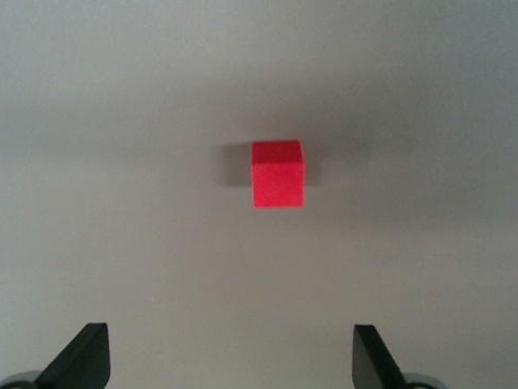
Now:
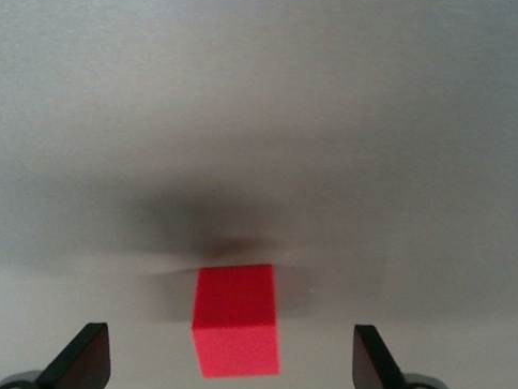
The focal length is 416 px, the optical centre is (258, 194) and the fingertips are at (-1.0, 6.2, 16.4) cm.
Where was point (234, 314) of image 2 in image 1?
[277, 159]
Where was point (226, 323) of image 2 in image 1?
[272, 161]
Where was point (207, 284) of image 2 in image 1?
[256, 148]
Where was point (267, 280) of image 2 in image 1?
[296, 147]
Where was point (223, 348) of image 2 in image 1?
[269, 180]
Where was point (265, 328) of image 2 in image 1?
[297, 165]
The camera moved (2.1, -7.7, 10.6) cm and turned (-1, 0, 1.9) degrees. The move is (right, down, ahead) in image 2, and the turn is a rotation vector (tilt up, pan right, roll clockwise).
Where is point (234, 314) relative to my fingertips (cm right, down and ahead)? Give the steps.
In image 1: (277, 159)
Lens distortion: small
Without the rotation = (277, 159) rotated by (1, 0, -1.9) degrees = (276, 151)
Disparity in y = 151 − 314 = -163 px
Pixels from centre = 151 − 194 = -43 px
Depth = (focal length × move down − pixels from centre × move ahead) ÷ disparity = (416 × (-7.7) − (-43) × 10.6) ÷ (-163) = (-3203.2 − (-455.8)) ÷ (-163) = -2747.4 ÷ (-163) = 16.9 cm
Right of the camera = (x − centre x) × depth ÷ focal length = (234 − 258) × 16.9 ÷ 416 = -1.0 cm
Down from the camera = (y − centre y) × depth ÷ focal length = (314 − 194) × 16.9 ÷ 416 = 4.9 cm
From the fingertips = (right, down, depth) − fingertips = (-1.0, 4.9, 16.9) − (-1.0, 6.2, 16.4) = (0.0, -1.3, 0.5) cm
Is that point where the fingertips would close? maybe
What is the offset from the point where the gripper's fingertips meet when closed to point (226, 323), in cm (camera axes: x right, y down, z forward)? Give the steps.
In image 1: (272, 161)
Lens distortion: small
Without the rotation = (272, 161) rotated by (1, 0, -1.9) degrees = (271, 153)
Disparity in y = 153 − 323 = -170 px
Pixels from centre = 153 − 194 = -41 px
Depth = (focal length × move down − pixels from centre × move ahead) ÷ disparity = (416 × (-7.7) − (-41) × 10.6) ÷ (-170) = (-3203.2 − (-434.6)) ÷ (-170) = -2768.6 ÷ (-170) = 16.3 cm
Right of the camera = (x − centre x) × depth ÷ focal length = (226 − 258) × 16.3 ÷ 416 = -1.3 cm
Down from the camera = (y − centre y) × depth ÷ focal length = (323 − 194) × 16.3 ÷ 416 = 5.1 cm
From the fingertips = (right, down, depth) − fingertips = (-1.3, 5.1, 16.3) − (-1.0, 6.2, 16.4) = (-0.3, -1.1, -0.1) cm
Is that point where the fingertips would close? maybe
